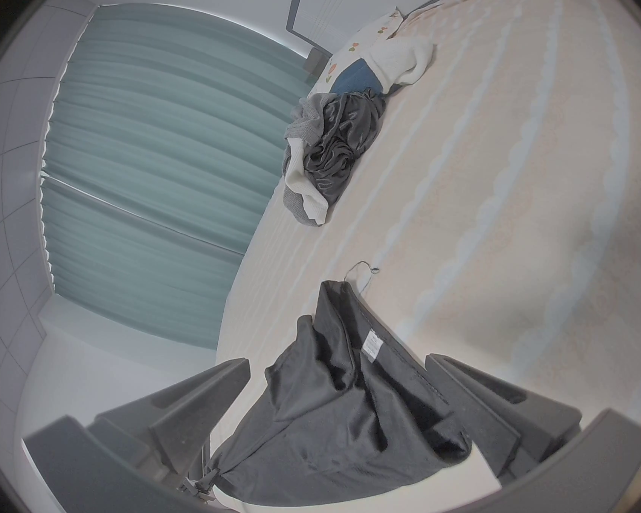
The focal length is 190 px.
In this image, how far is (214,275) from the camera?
6.029 ft

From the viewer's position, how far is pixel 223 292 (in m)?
1.964

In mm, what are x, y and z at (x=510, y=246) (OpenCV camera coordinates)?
(122, -7, 93)

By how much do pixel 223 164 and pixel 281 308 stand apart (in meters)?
1.450

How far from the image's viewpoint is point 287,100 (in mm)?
1240

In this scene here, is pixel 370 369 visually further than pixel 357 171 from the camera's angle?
No

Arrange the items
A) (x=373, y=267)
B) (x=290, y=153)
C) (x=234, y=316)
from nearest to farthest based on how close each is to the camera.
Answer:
(x=373, y=267) < (x=290, y=153) < (x=234, y=316)

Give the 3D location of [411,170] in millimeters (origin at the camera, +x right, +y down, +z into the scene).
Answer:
(103, -99, 200)

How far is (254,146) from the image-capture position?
4.477ft

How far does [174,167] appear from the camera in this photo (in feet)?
4.162

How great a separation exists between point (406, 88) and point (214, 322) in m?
2.598

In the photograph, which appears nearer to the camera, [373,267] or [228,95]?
[373,267]

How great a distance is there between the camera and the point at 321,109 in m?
0.305

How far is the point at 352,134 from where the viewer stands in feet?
0.983

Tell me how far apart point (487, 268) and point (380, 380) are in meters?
0.115

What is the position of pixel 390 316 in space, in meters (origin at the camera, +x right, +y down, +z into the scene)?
(0.062, 0.053, 0.162)

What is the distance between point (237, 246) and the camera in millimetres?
1749

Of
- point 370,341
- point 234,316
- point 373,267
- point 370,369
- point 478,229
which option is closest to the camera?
point 478,229

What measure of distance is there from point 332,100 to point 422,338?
0.403 meters

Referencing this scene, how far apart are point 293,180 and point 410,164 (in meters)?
0.189

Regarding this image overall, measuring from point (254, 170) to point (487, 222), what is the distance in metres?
1.632

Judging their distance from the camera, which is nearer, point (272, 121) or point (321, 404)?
point (321, 404)

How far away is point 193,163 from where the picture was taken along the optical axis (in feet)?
4.274
